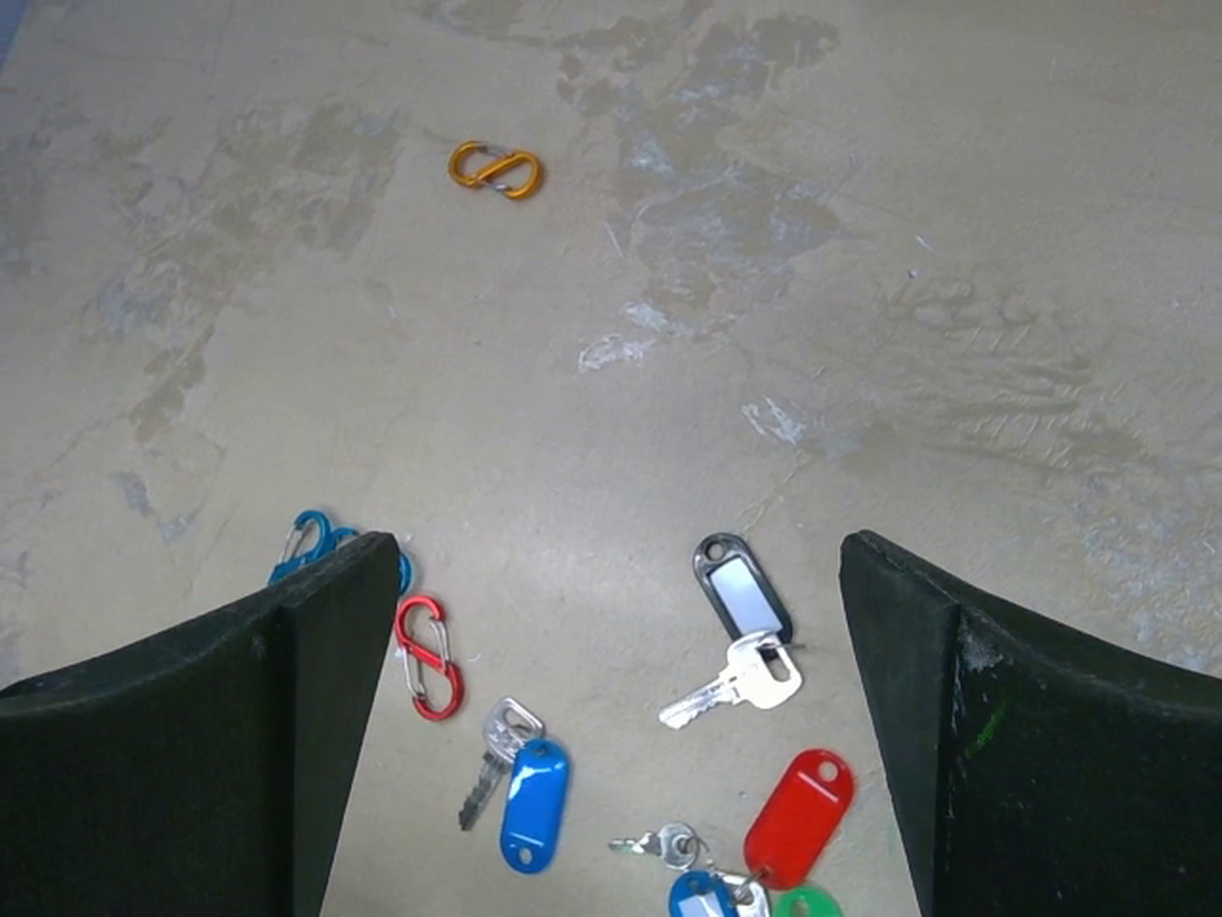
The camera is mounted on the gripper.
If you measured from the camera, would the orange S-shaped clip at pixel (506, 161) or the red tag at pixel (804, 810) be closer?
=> The red tag.
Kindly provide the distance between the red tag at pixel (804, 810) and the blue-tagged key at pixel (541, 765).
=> 9.7 cm.
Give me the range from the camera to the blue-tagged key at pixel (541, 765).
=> 27.9 cm.
